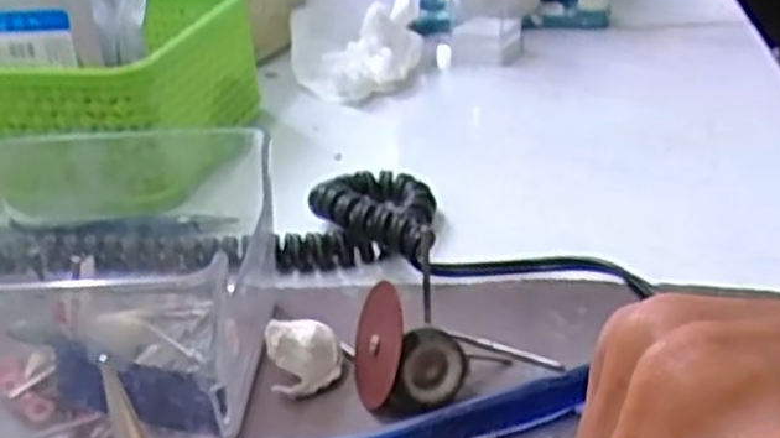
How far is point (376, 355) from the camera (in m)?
0.280
